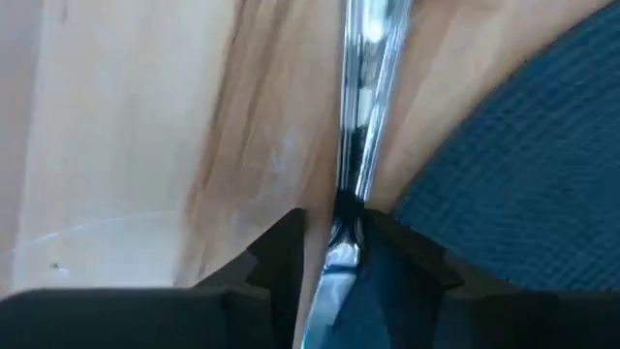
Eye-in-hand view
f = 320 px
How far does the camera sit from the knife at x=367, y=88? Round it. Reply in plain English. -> Close to 10 cm.
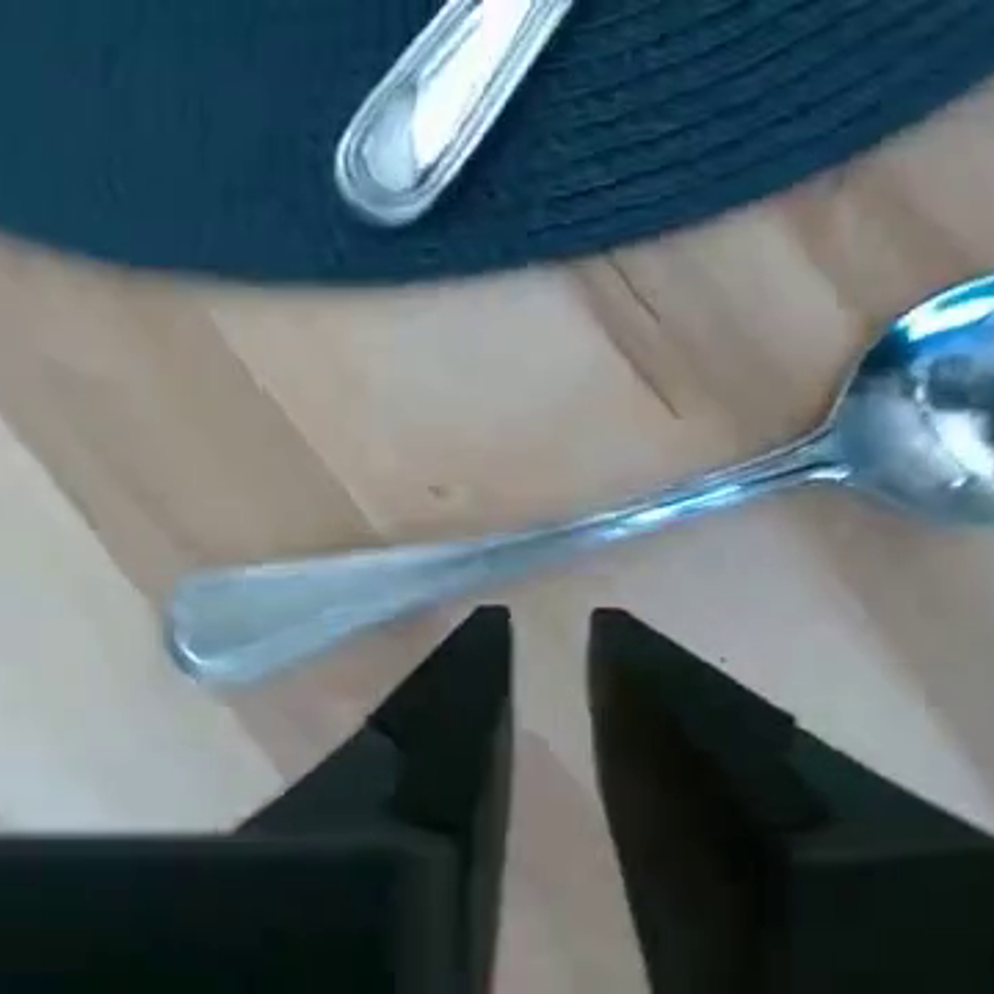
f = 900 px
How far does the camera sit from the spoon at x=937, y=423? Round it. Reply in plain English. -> Close to 14 cm.
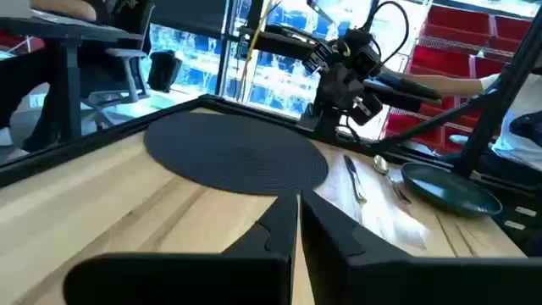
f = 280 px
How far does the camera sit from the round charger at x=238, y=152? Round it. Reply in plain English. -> Close to 54 cm.
